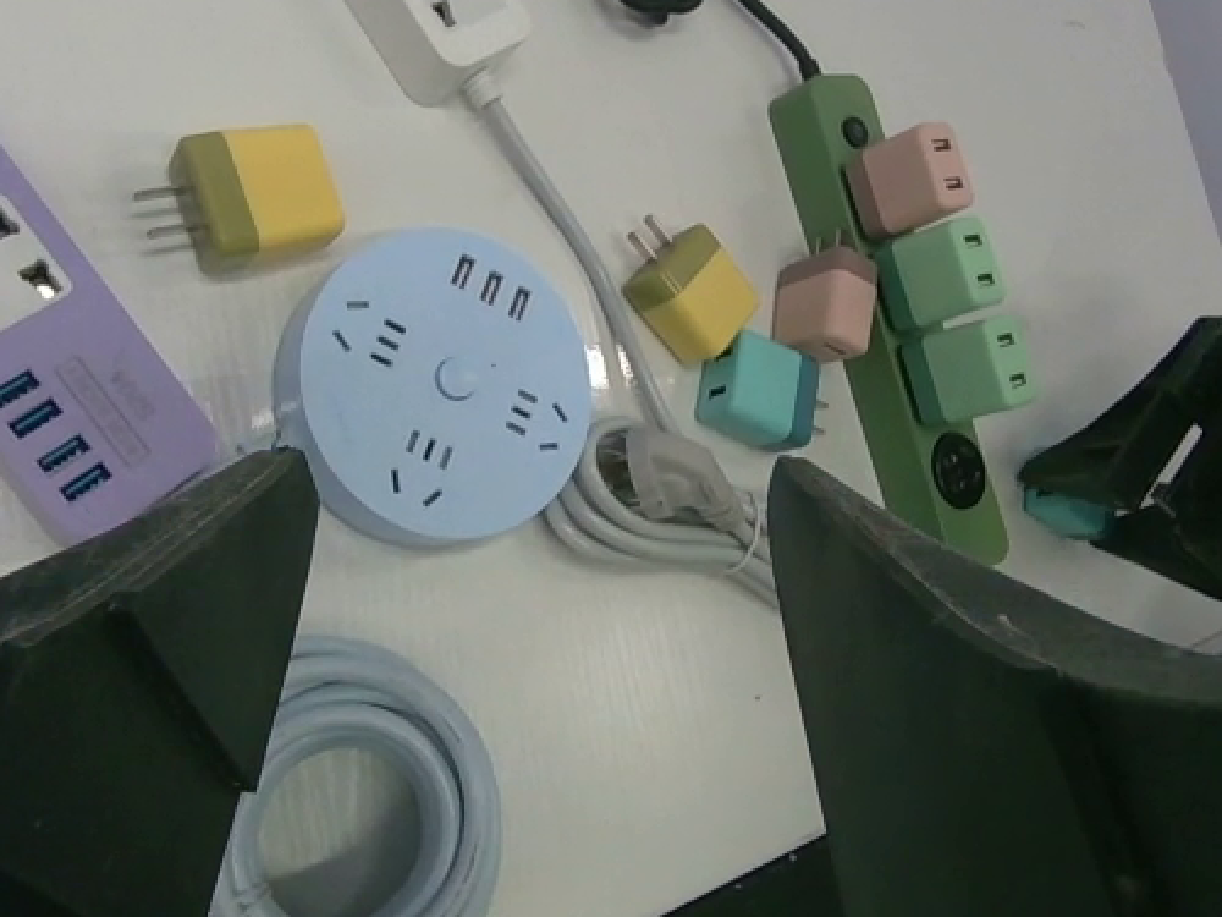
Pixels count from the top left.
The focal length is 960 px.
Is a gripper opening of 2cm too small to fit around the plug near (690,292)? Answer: yes
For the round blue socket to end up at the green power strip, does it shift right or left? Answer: right
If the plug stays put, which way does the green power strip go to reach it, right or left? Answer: left
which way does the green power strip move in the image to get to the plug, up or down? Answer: up
